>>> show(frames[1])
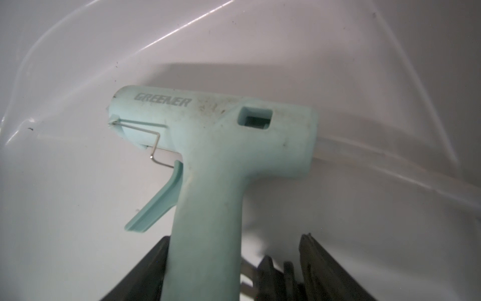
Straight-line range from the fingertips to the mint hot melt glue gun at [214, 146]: 2.1 inches.
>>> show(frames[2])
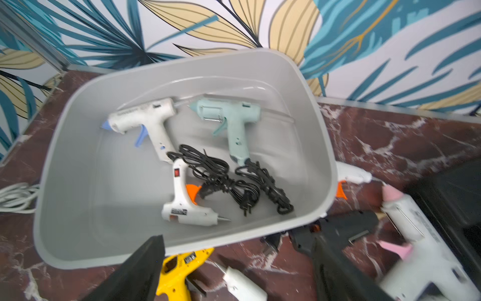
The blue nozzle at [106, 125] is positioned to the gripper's left.
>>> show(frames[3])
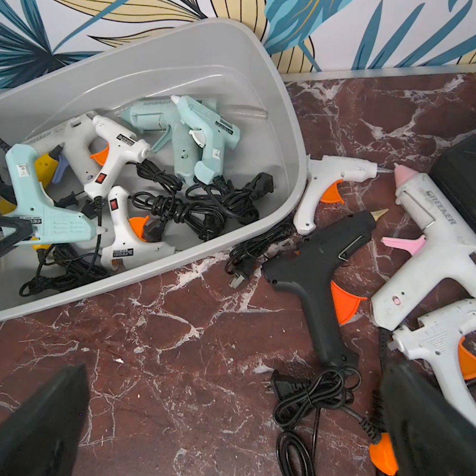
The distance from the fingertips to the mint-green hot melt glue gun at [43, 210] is 14.3 inches.
